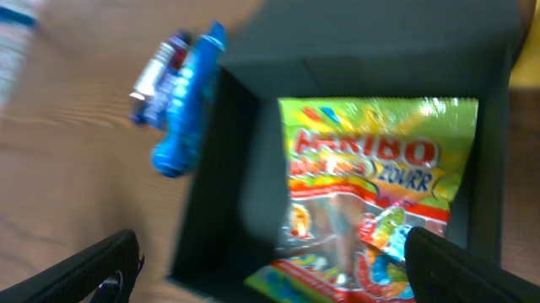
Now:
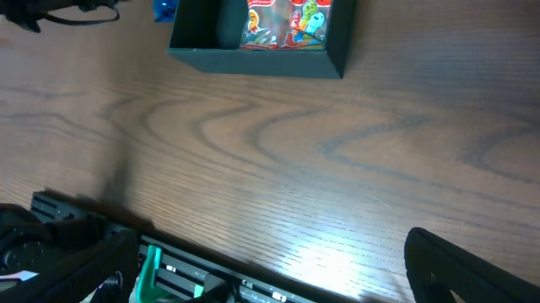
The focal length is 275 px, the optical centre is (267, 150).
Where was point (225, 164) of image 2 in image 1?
out of view
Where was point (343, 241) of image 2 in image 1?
out of view
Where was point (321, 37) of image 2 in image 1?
hidden
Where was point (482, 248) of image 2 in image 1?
out of view
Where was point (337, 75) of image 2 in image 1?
out of view
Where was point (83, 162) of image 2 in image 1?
out of view
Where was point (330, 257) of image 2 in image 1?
out of view
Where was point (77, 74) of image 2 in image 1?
[59, 215]
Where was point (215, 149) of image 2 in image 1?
out of view
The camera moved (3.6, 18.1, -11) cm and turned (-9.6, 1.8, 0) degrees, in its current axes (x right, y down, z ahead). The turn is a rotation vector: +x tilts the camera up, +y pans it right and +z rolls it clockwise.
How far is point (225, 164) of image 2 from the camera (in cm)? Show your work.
Match in image 1: out of view, so can't triangulate
Estimated depth ≈ 37.0 cm
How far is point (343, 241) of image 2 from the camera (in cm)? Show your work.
Match in image 1: out of view, so can't triangulate
Estimated depth ≈ 29.7 cm
